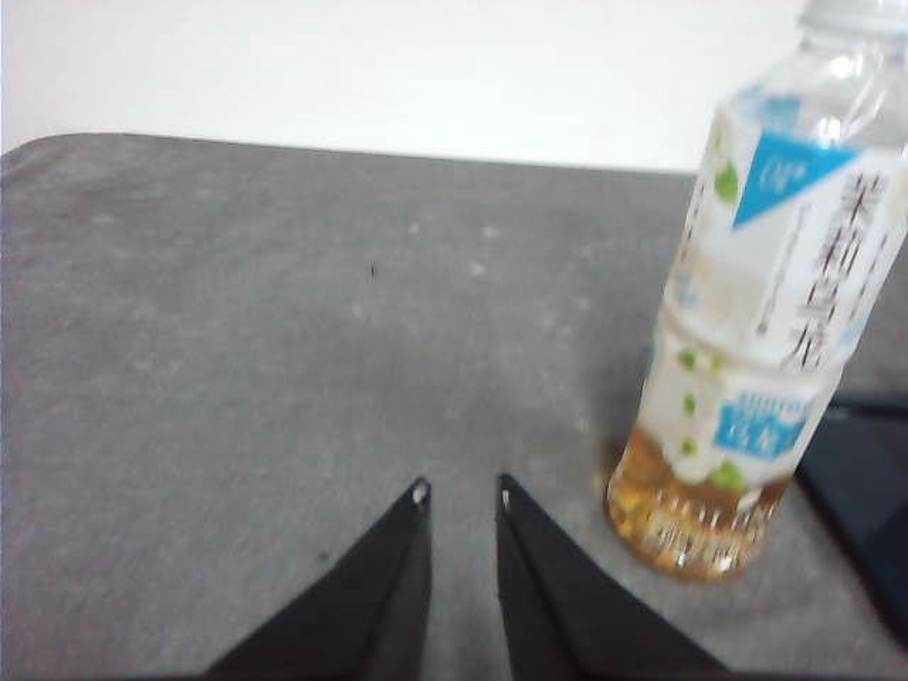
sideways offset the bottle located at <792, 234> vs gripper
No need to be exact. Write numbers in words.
nine centimetres right
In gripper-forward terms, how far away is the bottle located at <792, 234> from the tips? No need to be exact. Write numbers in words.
eight centimetres
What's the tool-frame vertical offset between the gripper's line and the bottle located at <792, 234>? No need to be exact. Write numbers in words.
four centimetres up
